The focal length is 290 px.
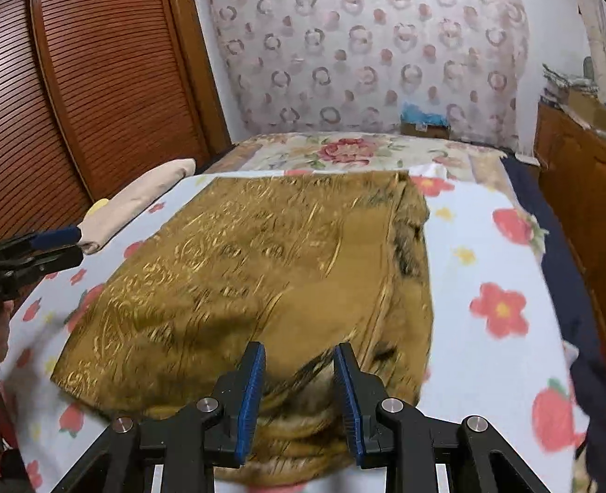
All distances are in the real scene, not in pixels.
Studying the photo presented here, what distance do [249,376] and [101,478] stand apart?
62 millimetres

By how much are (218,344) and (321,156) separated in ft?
3.71

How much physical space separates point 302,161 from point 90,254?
93.6 centimetres

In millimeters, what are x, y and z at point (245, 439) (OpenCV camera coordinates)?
(-16, 52, 65)

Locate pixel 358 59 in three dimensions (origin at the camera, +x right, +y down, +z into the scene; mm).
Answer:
(359, -1257, 1608)

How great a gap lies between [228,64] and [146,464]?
239.2 centimetres

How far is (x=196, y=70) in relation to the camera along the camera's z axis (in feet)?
3.99

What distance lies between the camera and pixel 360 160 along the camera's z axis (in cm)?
111.5

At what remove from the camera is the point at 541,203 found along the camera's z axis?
75.5 cm

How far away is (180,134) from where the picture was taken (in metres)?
1.21

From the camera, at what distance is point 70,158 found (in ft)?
2.38

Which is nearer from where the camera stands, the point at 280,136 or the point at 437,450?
the point at 437,450

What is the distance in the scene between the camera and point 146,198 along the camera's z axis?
0.46 m

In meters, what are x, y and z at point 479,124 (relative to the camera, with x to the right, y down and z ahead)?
(1.149, -0.837, 1.521)

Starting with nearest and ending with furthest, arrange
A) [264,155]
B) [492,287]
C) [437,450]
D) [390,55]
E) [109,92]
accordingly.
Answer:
1. [437,450]
2. [492,287]
3. [109,92]
4. [264,155]
5. [390,55]

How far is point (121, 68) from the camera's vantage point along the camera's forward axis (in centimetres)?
81.3

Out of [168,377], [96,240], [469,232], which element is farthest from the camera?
[96,240]

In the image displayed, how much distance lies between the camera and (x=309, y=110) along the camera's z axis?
1956mm

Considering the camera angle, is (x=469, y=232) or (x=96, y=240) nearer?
(x=469, y=232)

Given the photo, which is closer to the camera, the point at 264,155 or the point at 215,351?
the point at 215,351

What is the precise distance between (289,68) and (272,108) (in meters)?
0.35

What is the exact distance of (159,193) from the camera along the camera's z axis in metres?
0.49

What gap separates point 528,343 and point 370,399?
178 mm
